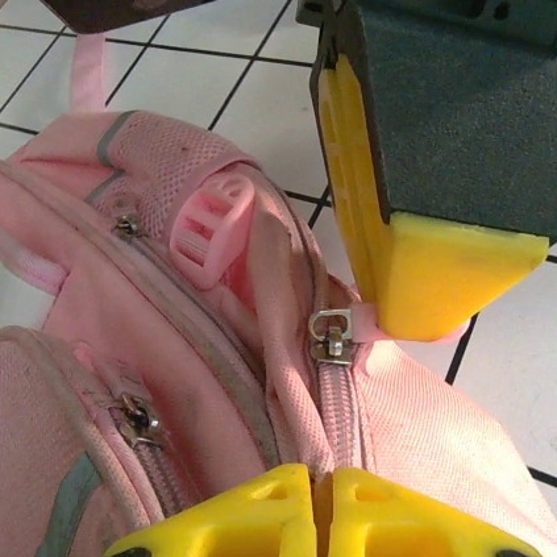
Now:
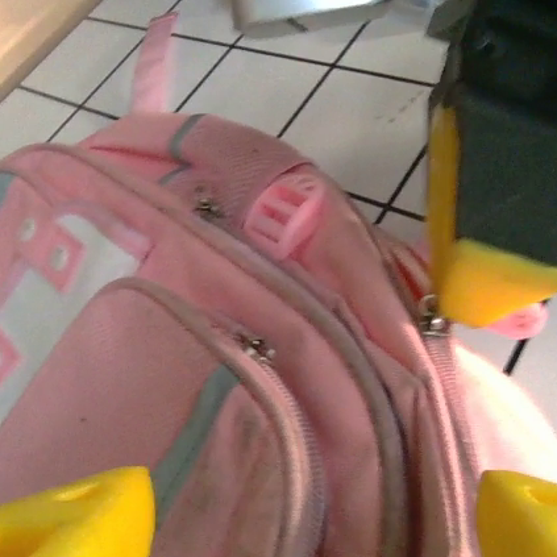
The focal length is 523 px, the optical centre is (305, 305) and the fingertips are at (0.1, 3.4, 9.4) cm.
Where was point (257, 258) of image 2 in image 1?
[169, 288]
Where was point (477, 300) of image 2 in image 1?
[428, 301]
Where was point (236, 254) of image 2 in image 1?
[146, 285]
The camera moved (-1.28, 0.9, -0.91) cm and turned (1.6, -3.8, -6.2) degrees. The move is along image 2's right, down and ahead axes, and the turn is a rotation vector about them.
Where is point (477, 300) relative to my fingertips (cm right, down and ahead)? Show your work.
Same point in image 1: (428, 301)
Lens distortion: small
With the camera's turn undone = (428, 301) rotated by (-1.6, 3.8, 6.2) degrees = (464, 331)
Shift in y = 331 − 300 = 31 px
Pixels from centre = 331 − 305 = 26 px
Depth = (focal length × move down − pixels from centre × move ahead) ÷ shift = (523 × 0.9 − 26 × (-0.91)) ÷ 31 = (470.7 − (-23.66)) ÷ 31 = 494.36 ÷ 31 = 15.9 cm
Right of the camera = (x − centre x) × depth ÷ focal length = (477 − 305) × 15.9 ÷ 523 = 5.2 cm
Down from the camera = (y − centre y) × depth ÷ focal length = (300 − 305) × 15.9 ÷ 523 = -0.2 cm
Offset = (right, down, depth) − fingertips = (5.2, -0.2, 15.9) − (0.1, 3.4, 9.4) = (5.1, -3.6, 6.5) cm
Between the fingers? no
